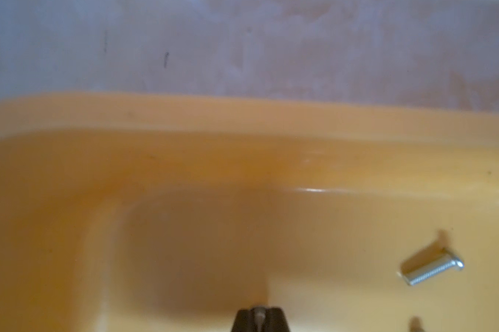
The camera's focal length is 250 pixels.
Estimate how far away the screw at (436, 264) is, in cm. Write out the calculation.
True size ~ 2.4 cm
Edge pixels: (402, 276), (458, 257)
Size in pixels = sqrt((458 - 402)**2 + (276 - 257)**2) = 59 px
Distance from the camera = focal length * true size / size in pixels = 250 * 2.4 / 59 = 10.2 cm
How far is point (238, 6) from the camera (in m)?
0.103
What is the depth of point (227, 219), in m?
0.102
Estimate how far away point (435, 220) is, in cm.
10.8
